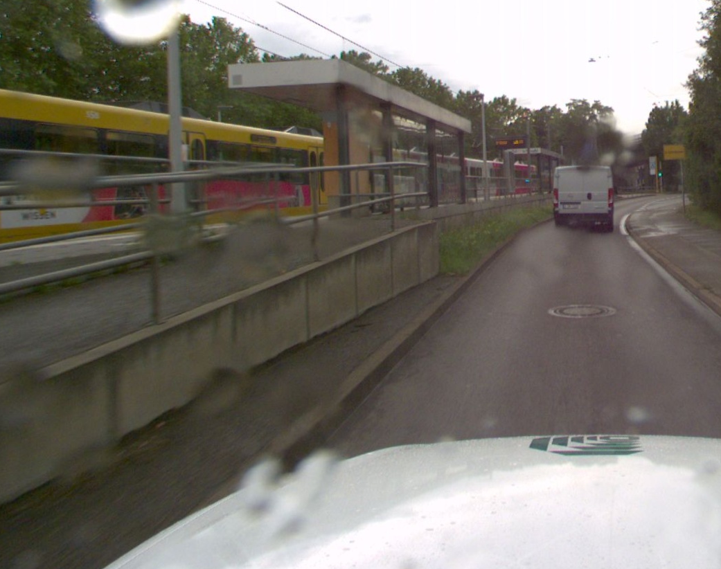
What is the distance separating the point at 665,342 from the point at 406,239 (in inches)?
162

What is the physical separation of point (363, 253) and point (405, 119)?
357 inches

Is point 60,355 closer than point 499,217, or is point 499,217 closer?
point 60,355

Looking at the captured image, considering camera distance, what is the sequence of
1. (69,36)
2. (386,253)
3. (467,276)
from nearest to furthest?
(386,253) < (467,276) < (69,36)

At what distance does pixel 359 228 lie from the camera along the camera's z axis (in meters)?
9.75

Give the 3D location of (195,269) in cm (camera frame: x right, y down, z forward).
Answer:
(-143, -18, 717)

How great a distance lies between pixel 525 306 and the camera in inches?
334

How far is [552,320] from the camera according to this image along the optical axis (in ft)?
24.4

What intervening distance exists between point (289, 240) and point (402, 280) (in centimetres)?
148

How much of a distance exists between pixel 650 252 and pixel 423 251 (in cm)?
632

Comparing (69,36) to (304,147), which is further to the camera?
(69,36)

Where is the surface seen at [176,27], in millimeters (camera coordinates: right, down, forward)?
(-1963, -2873, 8217)

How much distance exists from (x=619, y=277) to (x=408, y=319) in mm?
4849

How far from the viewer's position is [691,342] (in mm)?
6091

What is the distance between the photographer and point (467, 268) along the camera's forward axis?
11138 millimetres

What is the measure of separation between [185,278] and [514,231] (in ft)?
46.1

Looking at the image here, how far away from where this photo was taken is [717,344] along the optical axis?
5.73 meters

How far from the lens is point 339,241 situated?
8.46 m

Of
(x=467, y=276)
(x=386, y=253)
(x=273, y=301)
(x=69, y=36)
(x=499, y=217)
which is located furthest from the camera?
(x=69, y=36)

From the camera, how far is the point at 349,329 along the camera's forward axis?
7119 millimetres

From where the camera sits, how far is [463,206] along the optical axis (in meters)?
20.8

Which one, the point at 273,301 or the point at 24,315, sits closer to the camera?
the point at 24,315

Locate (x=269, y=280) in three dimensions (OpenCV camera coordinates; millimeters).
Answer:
(-668, -51, 6078)
